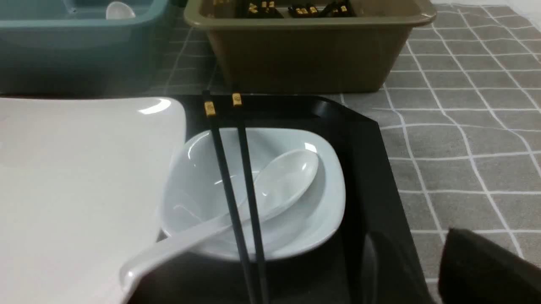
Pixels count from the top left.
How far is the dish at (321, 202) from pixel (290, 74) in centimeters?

17.2 cm

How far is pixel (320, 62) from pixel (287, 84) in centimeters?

4.5 cm

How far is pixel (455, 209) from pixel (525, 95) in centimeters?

20.7 cm

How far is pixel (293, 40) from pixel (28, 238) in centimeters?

26.7 cm

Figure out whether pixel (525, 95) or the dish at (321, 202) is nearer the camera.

the dish at (321, 202)

